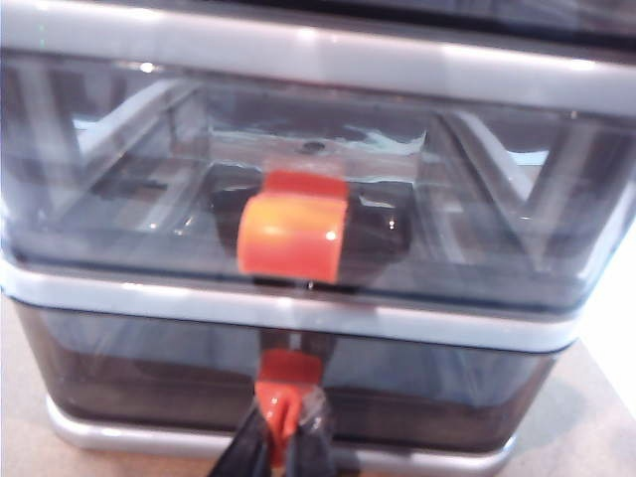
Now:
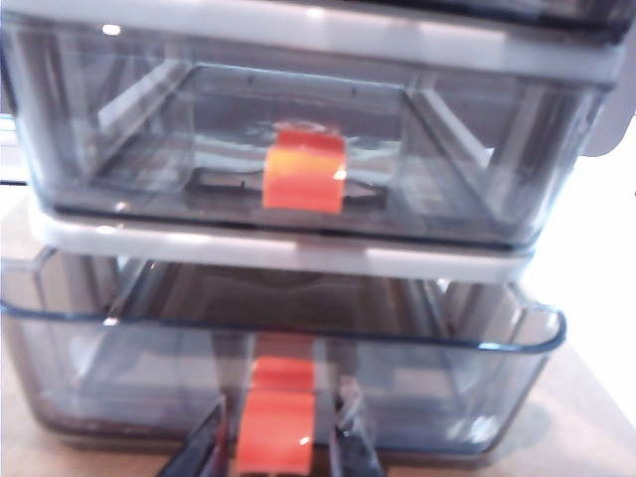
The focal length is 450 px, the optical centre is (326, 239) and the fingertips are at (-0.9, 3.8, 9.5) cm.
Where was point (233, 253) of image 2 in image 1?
[217, 309]
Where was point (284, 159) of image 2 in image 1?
[266, 213]
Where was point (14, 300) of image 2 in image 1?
out of view
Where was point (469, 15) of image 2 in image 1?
[500, 32]
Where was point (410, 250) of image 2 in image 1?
[430, 312]
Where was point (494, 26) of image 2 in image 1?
[532, 45]
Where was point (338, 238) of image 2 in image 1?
[343, 294]
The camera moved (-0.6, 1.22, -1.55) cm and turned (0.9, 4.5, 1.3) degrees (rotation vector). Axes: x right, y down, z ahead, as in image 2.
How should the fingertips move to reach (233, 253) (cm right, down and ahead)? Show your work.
Same point in image 1: (217, 309)
Lens distortion: small
Corrected for the turn = (217, 309) rotated by (-0.9, -4.5, -1.3) degrees = (180, 321)
Parallax in y = 321 - 253 = 68 px
Pixels from centre = 321 - 239 = 82 px
Depth = (focal length * move down - pixels from centre * move ahead) / parallax = (450 * 1.22 - 82 * (-1.55)) / 68 = (549 - (-127.1)) / 68 = 676.1 / 68 = 9.9 cm
Right of the camera = (x - centre x) * depth / focal length = (233 - 326) * 9.9 / 450 = -2.0 cm
Down from the camera = (y - centre y) * depth / focal length = (253 - 239) * 9.9 / 450 = 0.3 cm
Offset = (right, down, depth) - fingertips = (-2.0, 0.3, 9.9) - (-0.9, 3.8, 9.5) = (-1.1, -3.5, 0.4) cm
Is that point where the fingertips would close? no
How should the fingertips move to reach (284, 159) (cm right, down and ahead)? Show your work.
Same point in image 1: (266, 213)
Lens distortion: small
Corrected for the turn = (266, 213) rotated by (-0.9, -4.5, -1.3) degrees = (229, 222)
Parallax in y = 222 - 159 = 63 px
Pixels from centre = 222 - 239 = -17 px
Depth = (focal length * move down - pixels from centre * move ahead) / parallax = (450 * 1.22 - (-17) * (-1.55)) / 63 = (549 - 26.35) / 63 = 522.65 / 63 = 8.3 cm
Right of the camera = (x - centre x) * depth / focal length = (284 - 326) * 8.3 / 450 = -0.8 cm
Down from the camera = (y - centre y) * depth / focal length = (159 - 239) * 8.3 / 450 = -1.5 cm
Offset = (right, down, depth) - fingertips = (-0.8, -1.5, 8.3) - (-0.9, 3.8, 9.5) = (0.1, -5.3, -1.2) cm
Is that point where the fingertips would close? no
